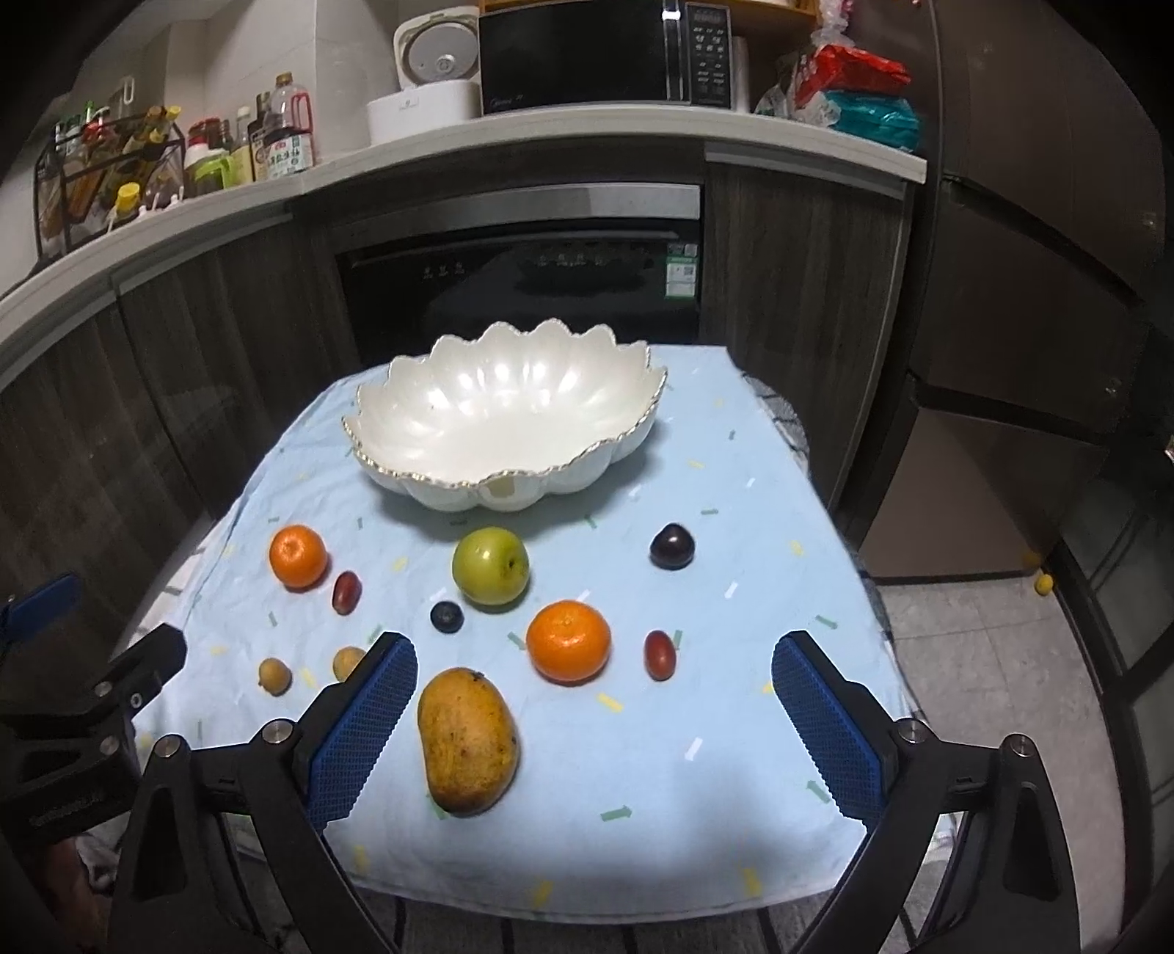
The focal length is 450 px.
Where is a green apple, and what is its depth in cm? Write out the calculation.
Position in the image: (489, 567)
Opposite edges: (486, 527), (495, 607)
Apparent size = √((495 − 486)² + (607 − 527)²) = 81 px
True size ≈ 4.8 cm
Depth = focal length × true size / apparent size = 450 × 4.8 / 81 = 26.7 cm
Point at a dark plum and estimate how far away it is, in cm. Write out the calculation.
Position in the image: (672, 547)
Opposite edges: (656, 565), (689, 532)
Apparent size = √((689 − 656)² + (565 − 532)²) = 47 px
True size ≈ 3.0 cm
Depth = focal length × true size / apparent size = 450 × 3.0 / 47 = 28.7 cm
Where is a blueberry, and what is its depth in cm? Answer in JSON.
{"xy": [445, 616], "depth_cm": 26.1}
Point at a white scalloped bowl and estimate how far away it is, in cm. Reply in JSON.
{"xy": [587, 461], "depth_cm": 29.4}
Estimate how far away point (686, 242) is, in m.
0.550
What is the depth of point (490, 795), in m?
0.172
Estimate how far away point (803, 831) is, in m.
0.157
